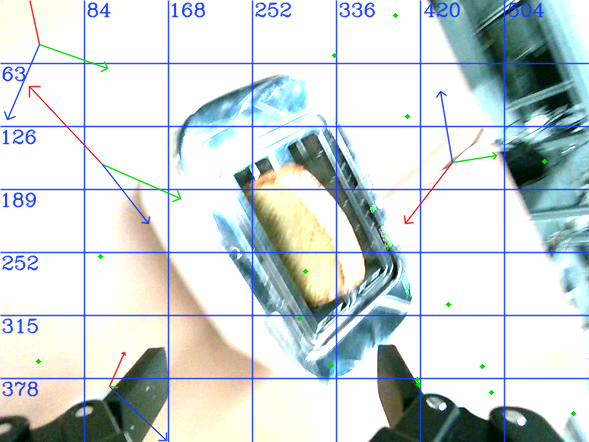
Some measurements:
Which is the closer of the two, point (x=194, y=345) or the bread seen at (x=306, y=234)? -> the bread seen at (x=306, y=234)
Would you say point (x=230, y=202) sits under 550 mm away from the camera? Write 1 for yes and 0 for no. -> 1
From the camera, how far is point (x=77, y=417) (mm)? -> about 100 mm
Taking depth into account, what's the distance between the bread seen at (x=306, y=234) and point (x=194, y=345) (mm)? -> about 224 mm
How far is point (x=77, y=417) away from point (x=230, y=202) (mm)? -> about 166 mm
